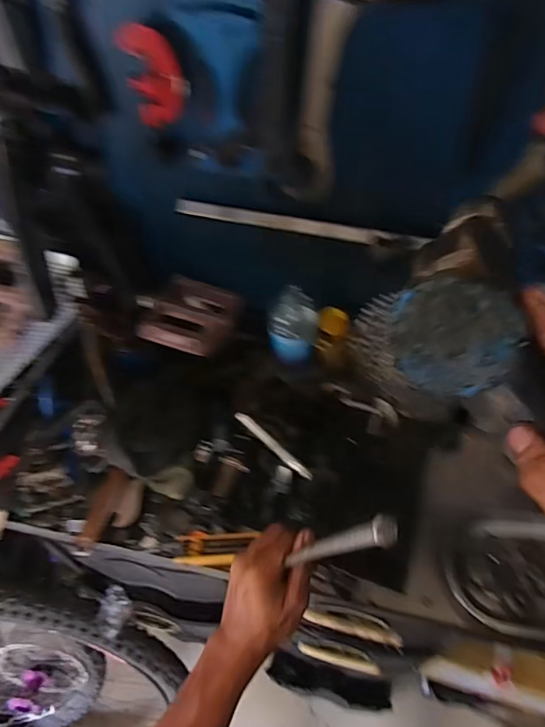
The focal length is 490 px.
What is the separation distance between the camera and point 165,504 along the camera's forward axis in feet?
2.202

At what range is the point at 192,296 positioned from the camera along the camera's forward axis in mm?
598

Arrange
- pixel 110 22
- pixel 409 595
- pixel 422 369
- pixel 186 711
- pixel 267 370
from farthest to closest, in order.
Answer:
pixel 267 370, pixel 409 595, pixel 110 22, pixel 186 711, pixel 422 369

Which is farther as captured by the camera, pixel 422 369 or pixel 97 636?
pixel 97 636

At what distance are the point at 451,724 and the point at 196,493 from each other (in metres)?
1.039

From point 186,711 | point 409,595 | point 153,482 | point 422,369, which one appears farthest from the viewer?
point 153,482

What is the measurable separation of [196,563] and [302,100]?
57.0cm

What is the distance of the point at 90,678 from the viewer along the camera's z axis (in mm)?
1057

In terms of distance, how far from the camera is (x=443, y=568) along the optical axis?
2.013ft

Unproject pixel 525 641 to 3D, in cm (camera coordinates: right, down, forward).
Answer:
(31.2, 34.3, 58.0)

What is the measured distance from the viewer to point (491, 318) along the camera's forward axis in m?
0.167

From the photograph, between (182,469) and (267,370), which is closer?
(182,469)

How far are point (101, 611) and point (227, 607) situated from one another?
0.489 m

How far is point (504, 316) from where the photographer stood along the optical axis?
0.166 m

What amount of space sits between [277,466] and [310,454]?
0.050m

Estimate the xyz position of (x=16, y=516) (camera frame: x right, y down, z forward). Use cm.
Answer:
(-35.3, 21.2, 67.0)

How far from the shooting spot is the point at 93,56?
1.898ft

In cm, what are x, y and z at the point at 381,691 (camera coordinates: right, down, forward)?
(24.3, 73.2, 105.0)

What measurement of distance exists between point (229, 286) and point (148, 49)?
0.312 m

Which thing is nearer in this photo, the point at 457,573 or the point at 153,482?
the point at 457,573

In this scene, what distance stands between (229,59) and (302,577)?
54.0 cm

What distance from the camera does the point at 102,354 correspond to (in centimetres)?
69.8

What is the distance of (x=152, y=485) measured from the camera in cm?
67.5
